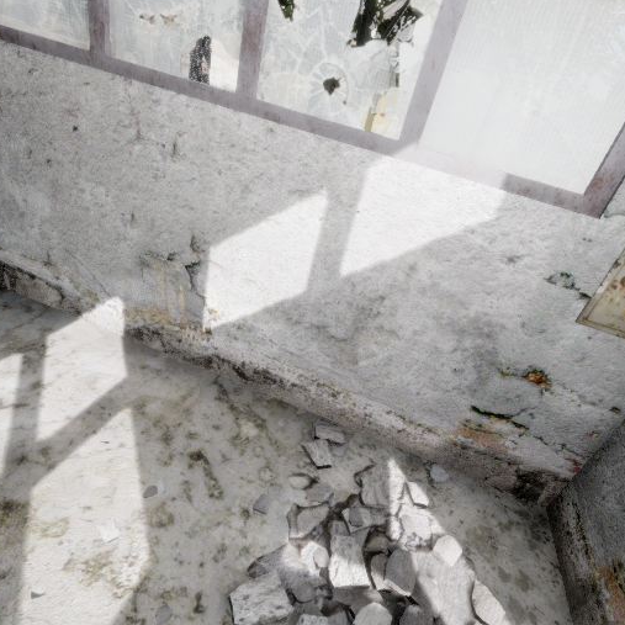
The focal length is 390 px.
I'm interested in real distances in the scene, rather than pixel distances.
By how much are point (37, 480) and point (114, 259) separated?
2.17 metres

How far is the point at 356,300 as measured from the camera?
3.47 m

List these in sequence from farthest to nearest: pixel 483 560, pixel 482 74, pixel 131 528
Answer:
pixel 482 74
pixel 483 560
pixel 131 528

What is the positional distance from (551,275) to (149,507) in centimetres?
346

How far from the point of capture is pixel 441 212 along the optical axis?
2.97m

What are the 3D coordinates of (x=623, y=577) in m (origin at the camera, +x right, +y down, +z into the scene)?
(2.12, 1.81, 2.58)

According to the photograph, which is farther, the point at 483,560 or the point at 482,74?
the point at 482,74

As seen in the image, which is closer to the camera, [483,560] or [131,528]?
[131,528]

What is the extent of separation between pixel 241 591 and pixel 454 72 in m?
25.1

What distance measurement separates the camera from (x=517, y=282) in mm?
3001

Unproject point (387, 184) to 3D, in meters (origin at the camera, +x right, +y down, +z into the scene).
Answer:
(0.57, -0.96, 3.01)

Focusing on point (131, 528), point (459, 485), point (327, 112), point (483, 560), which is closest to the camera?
point (131, 528)

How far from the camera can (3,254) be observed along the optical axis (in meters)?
4.62

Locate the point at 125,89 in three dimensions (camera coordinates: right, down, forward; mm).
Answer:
(-1533, -1824, 3345)

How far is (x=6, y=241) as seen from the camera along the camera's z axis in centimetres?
451

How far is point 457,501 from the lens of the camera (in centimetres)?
359

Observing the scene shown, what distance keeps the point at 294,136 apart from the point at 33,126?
256 centimetres

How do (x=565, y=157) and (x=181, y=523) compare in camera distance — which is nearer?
(x=181, y=523)

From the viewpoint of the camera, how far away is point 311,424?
402 cm

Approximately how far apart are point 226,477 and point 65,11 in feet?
69.2

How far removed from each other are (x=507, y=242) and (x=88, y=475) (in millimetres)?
3644

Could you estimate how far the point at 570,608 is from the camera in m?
2.93

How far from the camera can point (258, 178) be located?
330 centimetres
